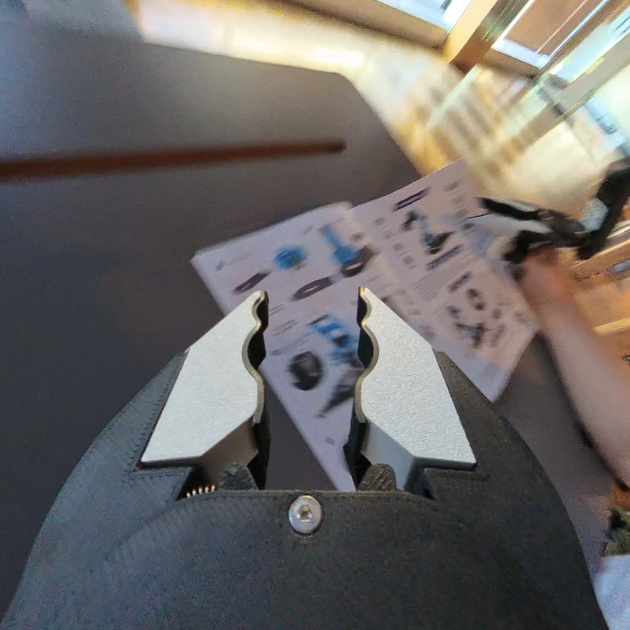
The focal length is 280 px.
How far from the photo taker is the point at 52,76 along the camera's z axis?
24.7 cm

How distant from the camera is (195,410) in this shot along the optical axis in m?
0.07

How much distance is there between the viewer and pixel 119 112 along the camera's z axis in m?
0.26

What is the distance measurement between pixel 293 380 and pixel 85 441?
0.14 m

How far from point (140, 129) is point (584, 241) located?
1.810ft

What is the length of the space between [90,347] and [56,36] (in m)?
0.31

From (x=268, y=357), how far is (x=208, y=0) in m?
3.43

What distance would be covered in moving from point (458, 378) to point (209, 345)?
0.261ft

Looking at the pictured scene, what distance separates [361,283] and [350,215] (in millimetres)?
98

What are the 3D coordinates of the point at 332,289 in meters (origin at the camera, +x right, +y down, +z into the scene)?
(0.018, -0.026, 0.288)

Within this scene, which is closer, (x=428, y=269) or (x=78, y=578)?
(x=78, y=578)

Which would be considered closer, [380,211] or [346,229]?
[346,229]

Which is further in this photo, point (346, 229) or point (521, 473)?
point (346, 229)

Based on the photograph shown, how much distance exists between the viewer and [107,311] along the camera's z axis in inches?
7.68

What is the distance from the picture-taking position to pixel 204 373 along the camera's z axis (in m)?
0.09

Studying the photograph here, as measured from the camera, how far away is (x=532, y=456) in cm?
6.2

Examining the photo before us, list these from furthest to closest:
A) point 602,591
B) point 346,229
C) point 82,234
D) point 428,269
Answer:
point 602,591 → point 428,269 → point 346,229 → point 82,234

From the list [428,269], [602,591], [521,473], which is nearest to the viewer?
[521,473]

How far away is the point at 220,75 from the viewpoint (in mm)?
349

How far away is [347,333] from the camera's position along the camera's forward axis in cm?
27.4

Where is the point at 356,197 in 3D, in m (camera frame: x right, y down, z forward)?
(0.054, -0.154, 0.373)

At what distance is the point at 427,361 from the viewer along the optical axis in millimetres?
89

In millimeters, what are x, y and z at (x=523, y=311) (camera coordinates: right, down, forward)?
(330, -4, 447)
